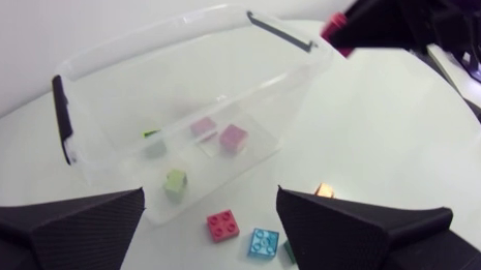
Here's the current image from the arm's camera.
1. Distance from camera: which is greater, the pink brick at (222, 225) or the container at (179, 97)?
the container
